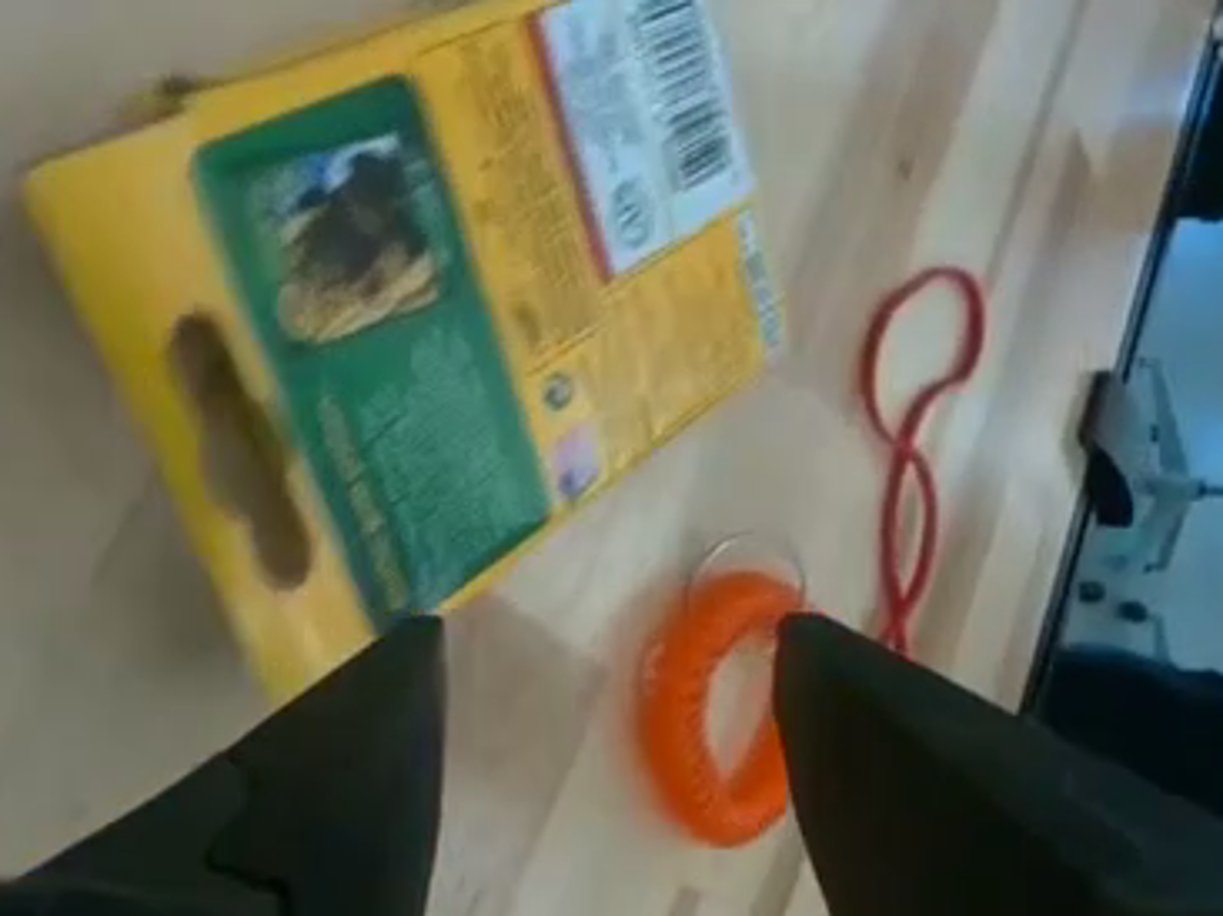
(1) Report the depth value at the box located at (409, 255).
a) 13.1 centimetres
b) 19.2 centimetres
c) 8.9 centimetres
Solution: a) 13.1 centimetres
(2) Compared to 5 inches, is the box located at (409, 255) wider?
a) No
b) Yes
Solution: a) No
